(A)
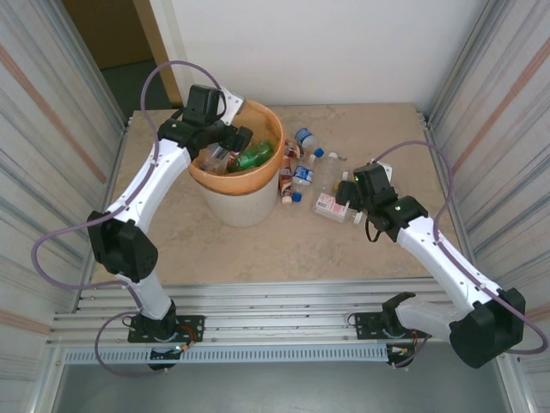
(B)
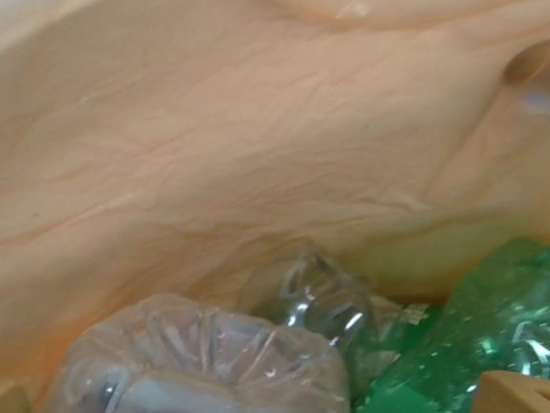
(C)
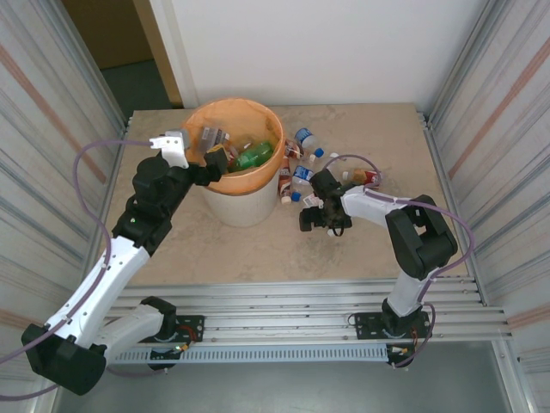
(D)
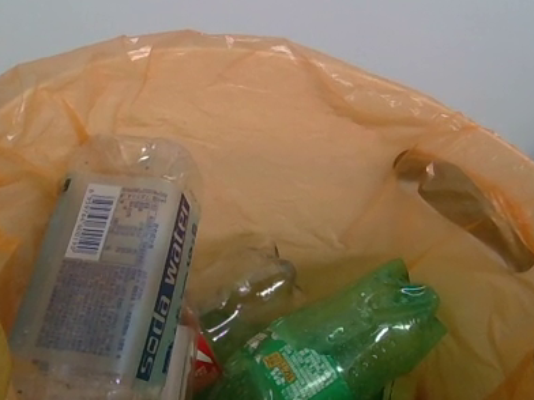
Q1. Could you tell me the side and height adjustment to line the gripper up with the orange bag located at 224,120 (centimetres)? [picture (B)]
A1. Left: 0.6 centimeters, up: 3.4 centimeters

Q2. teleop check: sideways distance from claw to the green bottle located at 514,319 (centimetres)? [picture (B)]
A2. Right: 7.7 centimeters

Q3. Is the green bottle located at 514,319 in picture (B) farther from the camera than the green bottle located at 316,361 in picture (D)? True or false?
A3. False

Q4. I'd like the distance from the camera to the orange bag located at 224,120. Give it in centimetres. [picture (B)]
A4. 13.2 centimeters

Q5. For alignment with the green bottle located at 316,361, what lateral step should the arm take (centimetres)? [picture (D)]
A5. Right: 2.5 centimeters

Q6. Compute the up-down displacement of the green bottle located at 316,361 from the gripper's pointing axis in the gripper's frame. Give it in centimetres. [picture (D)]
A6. Down: 14.0 centimeters

